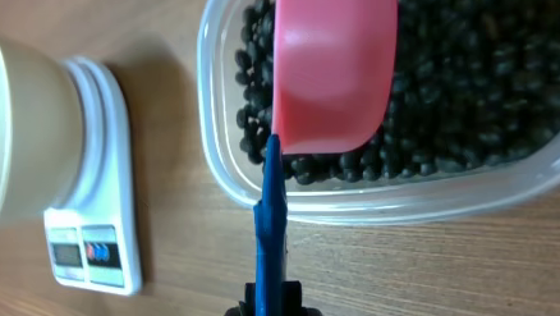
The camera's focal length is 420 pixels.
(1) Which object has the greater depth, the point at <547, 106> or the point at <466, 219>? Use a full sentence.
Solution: In terms of distance to the camera, between the point at <547, 106> and the point at <466, 219> the larger belongs to the point at <466, 219>.
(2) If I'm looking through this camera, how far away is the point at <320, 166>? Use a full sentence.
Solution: From where the picture was taken, the point at <320, 166> is about 196 millimeters away.
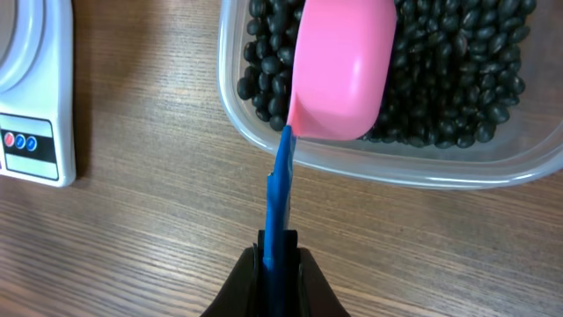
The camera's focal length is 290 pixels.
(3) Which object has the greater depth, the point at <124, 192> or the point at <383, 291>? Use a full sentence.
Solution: In terms of distance to the camera, between the point at <124, 192> and the point at <383, 291> the larger belongs to the point at <124, 192>.
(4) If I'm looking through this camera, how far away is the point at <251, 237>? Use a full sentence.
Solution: From where the picture was taken, the point at <251, 237> is about 228 millimeters away.
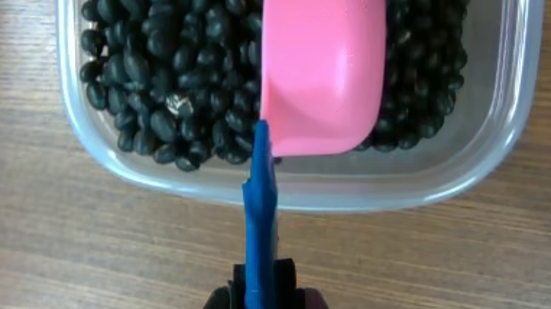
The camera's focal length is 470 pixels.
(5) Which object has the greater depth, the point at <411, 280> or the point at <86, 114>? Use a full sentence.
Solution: In terms of distance to the camera, between the point at <411, 280> and the point at <86, 114> the larger belongs to the point at <411, 280>.
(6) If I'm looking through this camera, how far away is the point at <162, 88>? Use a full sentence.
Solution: From where the picture was taken, the point at <162, 88> is about 163 millimeters away.
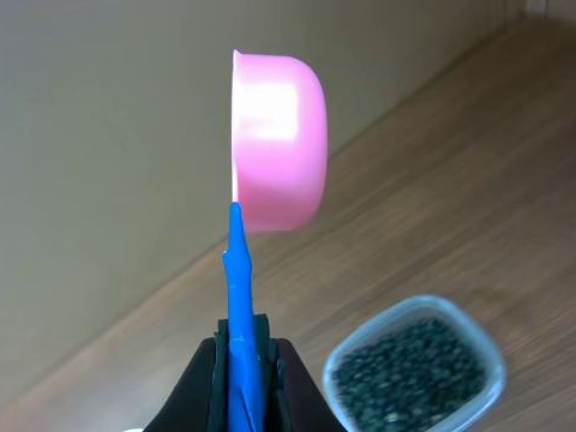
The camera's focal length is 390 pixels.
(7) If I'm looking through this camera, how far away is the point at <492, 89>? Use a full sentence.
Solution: From where the picture was taken, the point at <492, 89> is about 602 millimeters away.
